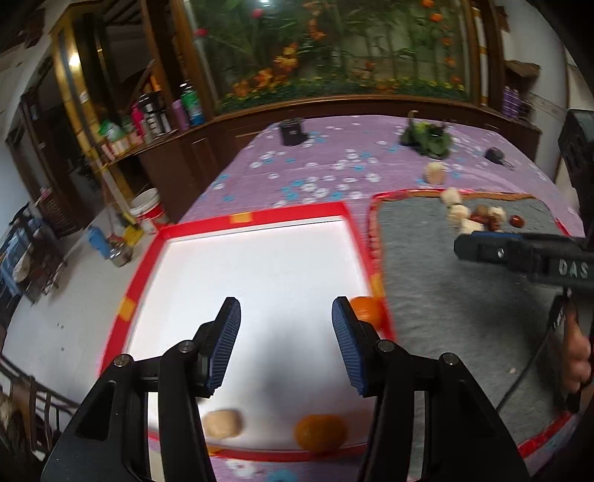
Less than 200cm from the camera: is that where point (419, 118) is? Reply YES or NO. YES.
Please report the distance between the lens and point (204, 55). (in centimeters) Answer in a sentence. The distance between the lens and point (204, 55) is 104.4cm.
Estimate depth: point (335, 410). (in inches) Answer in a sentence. The camera is separated from point (335, 410) by 5.1in.
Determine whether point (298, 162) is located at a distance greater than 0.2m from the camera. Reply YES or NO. YES.
